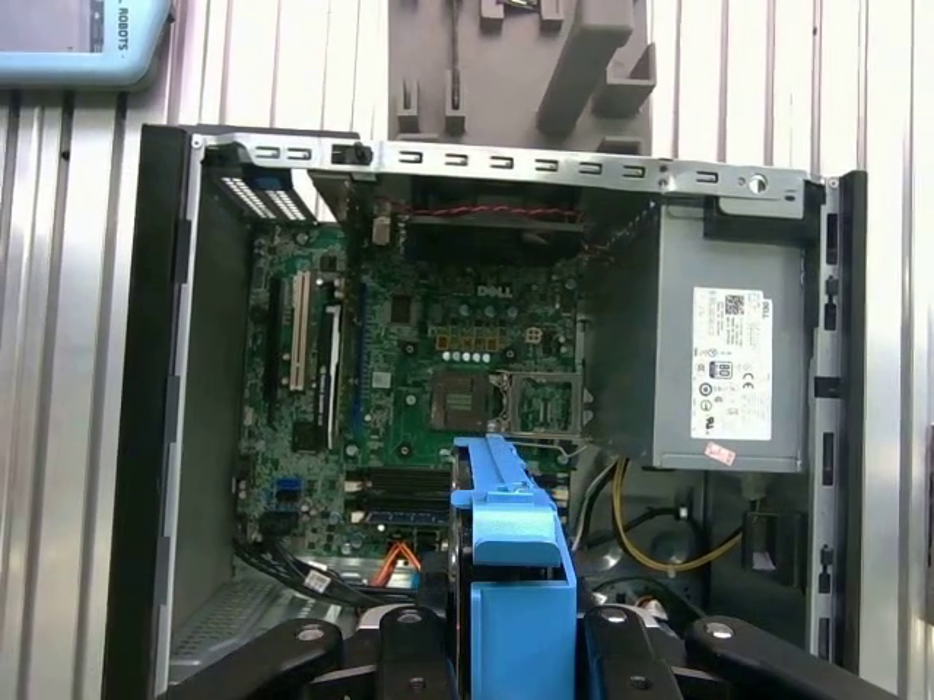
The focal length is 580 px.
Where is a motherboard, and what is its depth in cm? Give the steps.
Pixel: (384, 356)
Endpoints: (243, 383), (584, 407)
Size in the image = sqrt((584 - 243)^2 + (407 - 383)^2) = 342 px
True size: about 24.8 cm
Depth = focal length * true size / size in the image = 580 * 24.8 / 342 = 42.1 cm
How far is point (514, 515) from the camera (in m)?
0.126
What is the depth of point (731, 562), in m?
0.391
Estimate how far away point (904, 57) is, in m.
0.481
